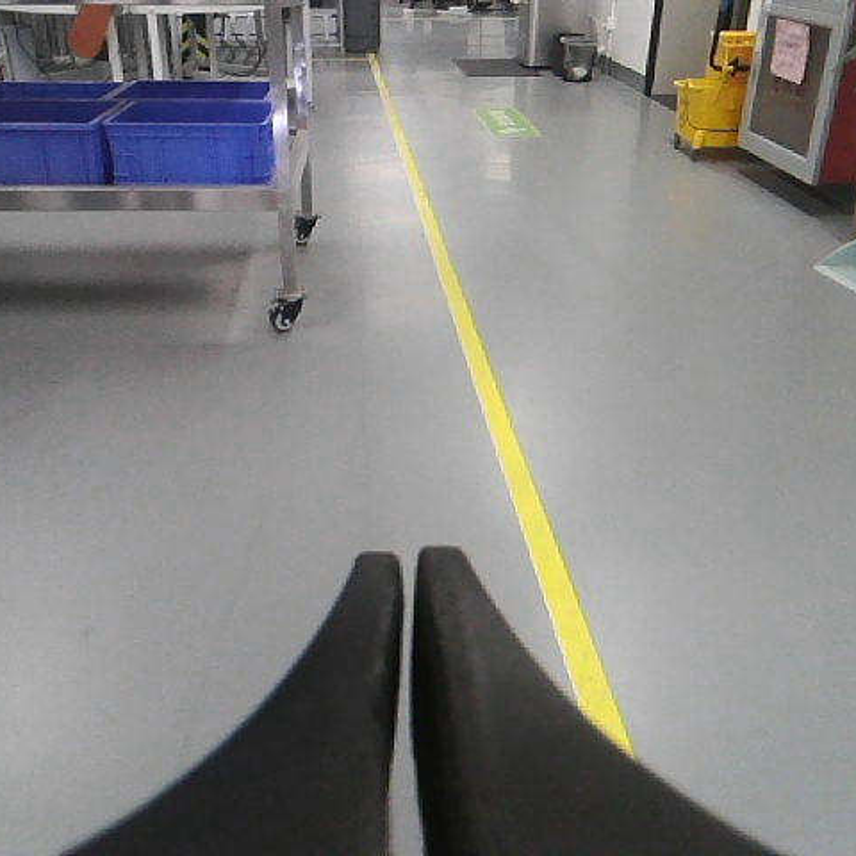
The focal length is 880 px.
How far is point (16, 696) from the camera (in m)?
1.272
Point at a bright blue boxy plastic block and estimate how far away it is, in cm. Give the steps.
Location: (161, 141)
Edges: (109, 142), (271, 142)
Span in the image = 271 - 109 = 162 px
Physical span ~ 40.4 cm
Depth = focal length * physical span / span in the image = 880 * 40.4 / 162 = 219.5 cm
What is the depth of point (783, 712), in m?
1.272
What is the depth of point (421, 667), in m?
0.105
